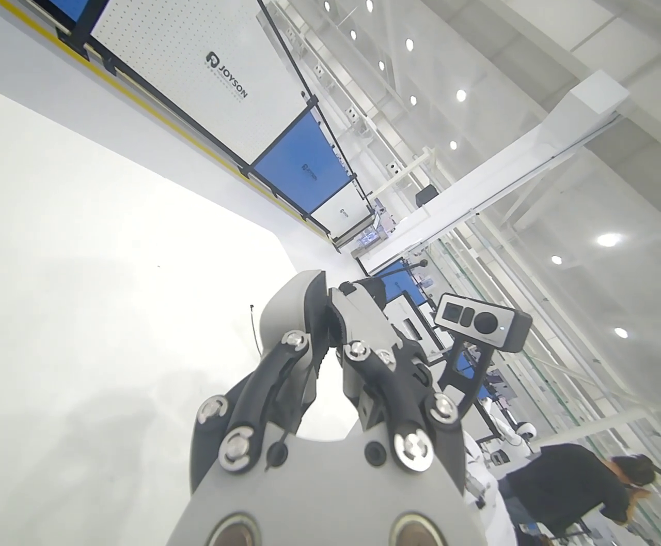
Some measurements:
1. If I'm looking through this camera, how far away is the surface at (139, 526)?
17.2cm
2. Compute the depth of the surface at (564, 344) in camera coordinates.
389.7cm
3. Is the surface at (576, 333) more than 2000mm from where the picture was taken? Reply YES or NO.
YES
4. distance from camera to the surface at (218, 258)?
44.5cm
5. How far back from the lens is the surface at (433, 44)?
362.4cm
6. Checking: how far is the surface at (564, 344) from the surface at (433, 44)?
542.2cm
